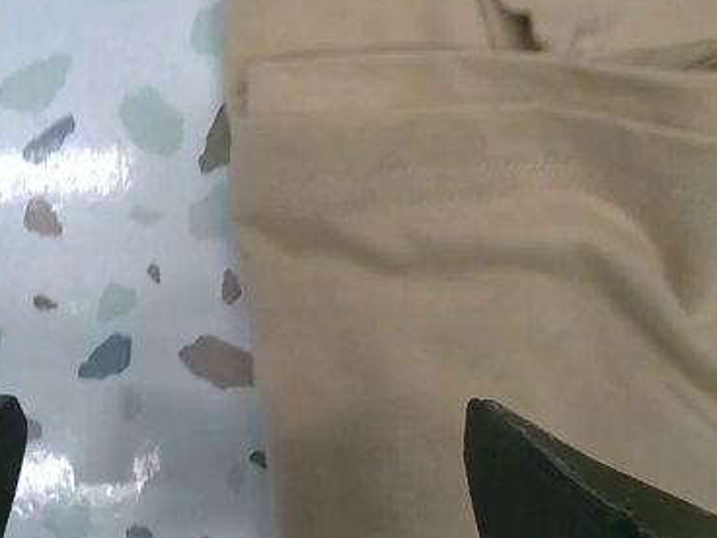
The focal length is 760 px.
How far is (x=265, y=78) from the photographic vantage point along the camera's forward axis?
0.622 feet

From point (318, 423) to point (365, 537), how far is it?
3.2 centimetres

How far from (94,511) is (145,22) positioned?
127mm

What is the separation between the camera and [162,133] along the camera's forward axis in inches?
7.56

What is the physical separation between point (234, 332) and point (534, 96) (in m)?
0.095

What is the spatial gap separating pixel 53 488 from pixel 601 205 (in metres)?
0.159

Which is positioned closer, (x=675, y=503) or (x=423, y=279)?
(x=675, y=503)

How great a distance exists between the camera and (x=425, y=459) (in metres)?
0.198

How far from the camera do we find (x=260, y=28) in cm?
18.9

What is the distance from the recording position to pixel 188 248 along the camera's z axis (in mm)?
193

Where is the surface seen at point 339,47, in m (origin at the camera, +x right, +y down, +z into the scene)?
(-0.005, -0.056, 0.194)

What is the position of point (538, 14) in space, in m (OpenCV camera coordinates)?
(0.042, -0.060, 0.186)

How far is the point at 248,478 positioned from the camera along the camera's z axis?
196 mm

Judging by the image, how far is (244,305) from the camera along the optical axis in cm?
19.5

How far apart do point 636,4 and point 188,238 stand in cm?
13.0

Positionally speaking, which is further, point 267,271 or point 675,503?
point 267,271

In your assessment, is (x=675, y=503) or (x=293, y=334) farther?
(x=293, y=334)

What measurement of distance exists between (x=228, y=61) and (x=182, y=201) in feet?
0.121

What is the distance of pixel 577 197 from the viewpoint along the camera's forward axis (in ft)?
0.659

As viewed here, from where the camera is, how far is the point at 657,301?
196 millimetres

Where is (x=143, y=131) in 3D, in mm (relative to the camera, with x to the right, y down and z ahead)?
(-55, -35, 191)
